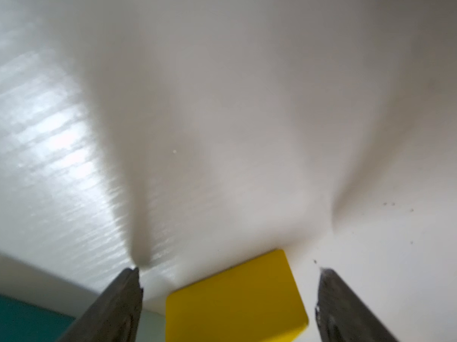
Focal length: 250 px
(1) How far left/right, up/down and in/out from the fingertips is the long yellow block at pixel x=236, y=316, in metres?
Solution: Right: 0.00 metres, down: 0.01 metres, back: 0.01 metres.
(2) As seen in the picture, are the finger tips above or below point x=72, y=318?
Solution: Above.
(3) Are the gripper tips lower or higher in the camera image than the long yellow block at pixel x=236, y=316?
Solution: Higher.
